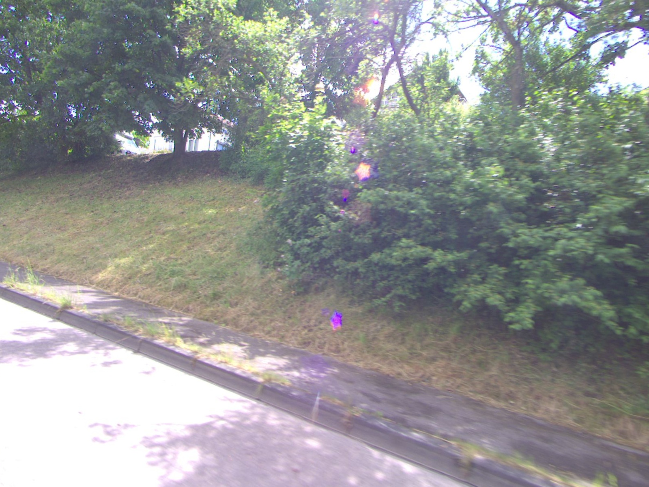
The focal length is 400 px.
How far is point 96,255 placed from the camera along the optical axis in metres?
9.75

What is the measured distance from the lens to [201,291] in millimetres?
7207

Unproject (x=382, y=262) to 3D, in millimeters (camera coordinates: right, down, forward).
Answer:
(803, 252, 5517)

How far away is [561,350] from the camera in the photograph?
15.1 feet

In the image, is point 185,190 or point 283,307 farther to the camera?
point 185,190

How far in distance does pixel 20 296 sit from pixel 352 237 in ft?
18.5

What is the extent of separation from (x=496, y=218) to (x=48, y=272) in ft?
32.5

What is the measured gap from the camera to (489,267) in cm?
526

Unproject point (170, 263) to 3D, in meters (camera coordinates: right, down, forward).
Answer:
(-3.31, 0.42, 8.72)

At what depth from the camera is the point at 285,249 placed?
7670 millimetres

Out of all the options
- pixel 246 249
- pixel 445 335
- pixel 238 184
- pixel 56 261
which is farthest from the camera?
pixel 238 184

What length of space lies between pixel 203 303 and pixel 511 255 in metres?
4.93

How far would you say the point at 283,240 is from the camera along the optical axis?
26.1 ft

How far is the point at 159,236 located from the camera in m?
10.1

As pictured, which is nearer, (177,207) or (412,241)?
(412,241)

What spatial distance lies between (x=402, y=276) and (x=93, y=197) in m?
15.0

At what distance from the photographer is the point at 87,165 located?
23753 mm

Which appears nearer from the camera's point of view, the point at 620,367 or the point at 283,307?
the point at 620,367

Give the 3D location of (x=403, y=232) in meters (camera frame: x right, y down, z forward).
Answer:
(1.15, -0.15, 5.80)

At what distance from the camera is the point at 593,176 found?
4.58 m

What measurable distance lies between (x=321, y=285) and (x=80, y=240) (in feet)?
25.7

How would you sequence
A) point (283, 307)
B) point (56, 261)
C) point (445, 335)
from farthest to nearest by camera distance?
point (56, 261) > point (283, 307) > point (445, 335)

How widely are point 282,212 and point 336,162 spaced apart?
1.59m
